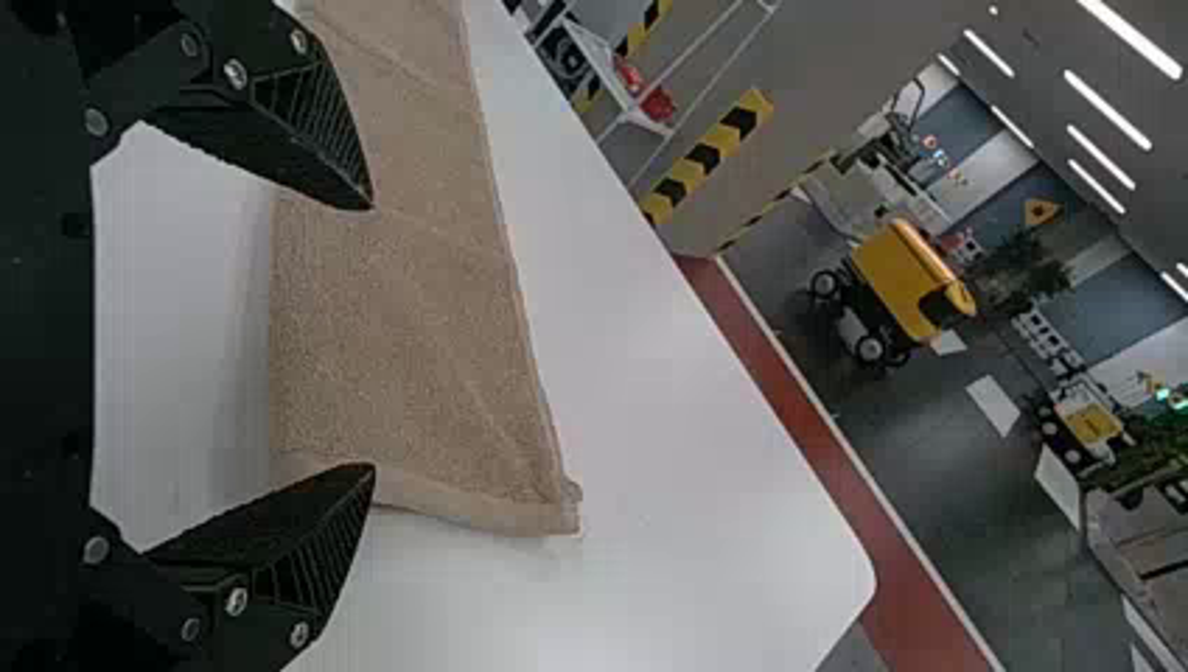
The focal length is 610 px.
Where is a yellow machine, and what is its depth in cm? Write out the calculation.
Pixel: (898, 295)
Edges: (858, 248), (924, 342)
Apparent size = sqrt((924 - 858)^2 + (342 - 248)^2) = 115 px
Actual size: about 72.4 cm
Depth = focal length * actual size / apparent size = 610 * 72.4 / 115 = 384.0 cm
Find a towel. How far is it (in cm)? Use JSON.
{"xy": [407, 390], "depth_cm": 31.3}
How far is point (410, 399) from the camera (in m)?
0.31
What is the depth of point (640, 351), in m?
0.51
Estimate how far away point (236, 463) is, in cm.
24.2
